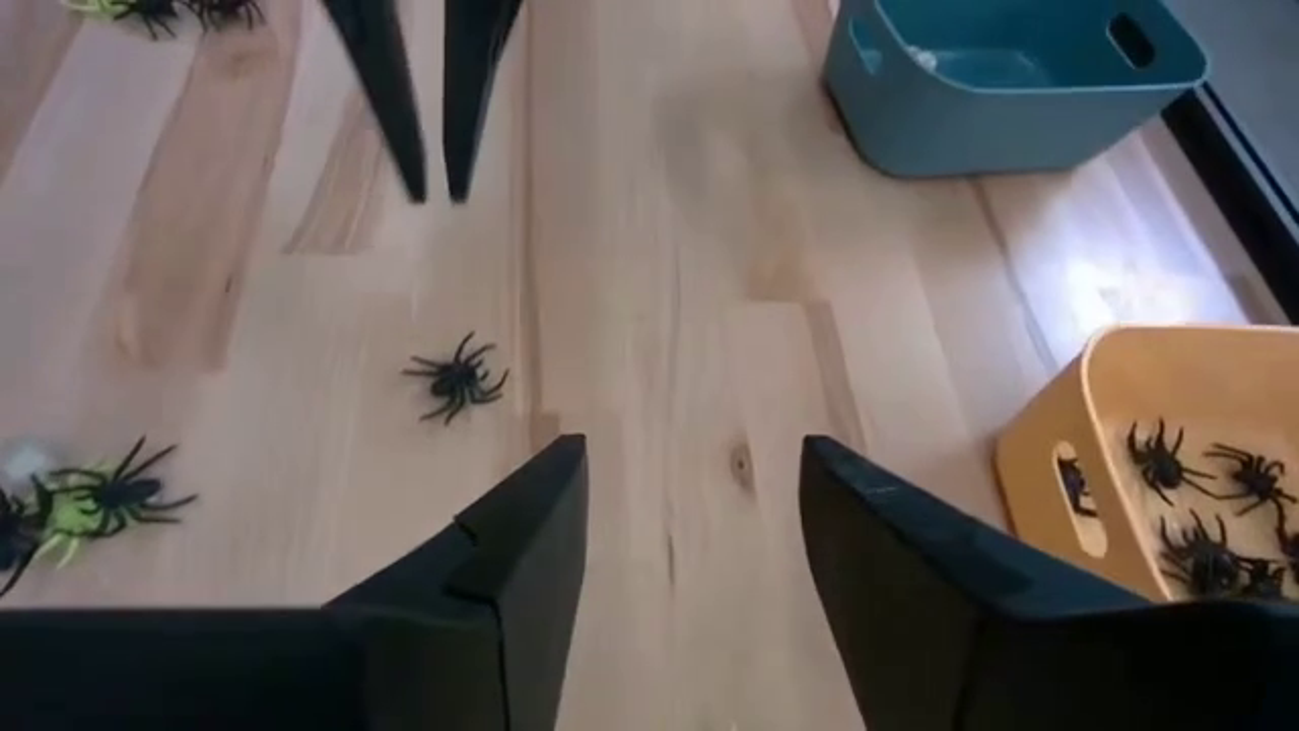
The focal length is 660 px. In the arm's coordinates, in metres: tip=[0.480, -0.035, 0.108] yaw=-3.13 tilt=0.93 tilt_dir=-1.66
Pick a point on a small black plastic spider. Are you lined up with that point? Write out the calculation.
Small black plastic spider: at (1166, 474)
Spot straight below the gripper: (632, 607)
Gap right in the image ≈ 0.200 m
Gap up in the image ≈ 0.052 m
Image right, in the arm's axes = (cos(yaw), sin(yaw)) = (cos(-3.13), sin(-3.13)) = (-1.000, -0.012)
Image up, in the arm's axes = (-sin(yaw), cos(yaw)) = (0.012, -1.000)
Move = gap right × image right + gap up × image up = 0.200 × (-1.000, -0.012) + 0.052 × (0.012, -1.000) = (-0.199, -0.054) m
Goal = tip + move = (0.480, -0.035) + (-0.199, -0.054) = (0.281, -0.089) m
Distance to move = √((-0.199)² + (-0.054)²) = 0.206 m
Lined up (within 0.02 m)? 0.206 ≥ 0.02, so no
